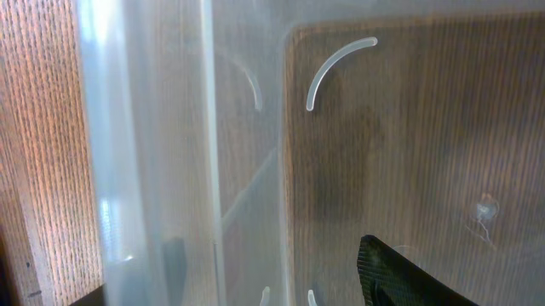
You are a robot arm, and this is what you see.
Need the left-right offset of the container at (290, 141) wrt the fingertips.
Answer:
8 millimeters right
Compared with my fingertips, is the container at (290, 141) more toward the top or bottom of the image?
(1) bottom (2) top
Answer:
(2) top
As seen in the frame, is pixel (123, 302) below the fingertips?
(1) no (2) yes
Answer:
(2) yes
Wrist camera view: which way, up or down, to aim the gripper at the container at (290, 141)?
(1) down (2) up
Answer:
(2) up
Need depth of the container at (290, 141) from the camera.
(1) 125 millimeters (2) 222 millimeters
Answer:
(1) 125 millimeters
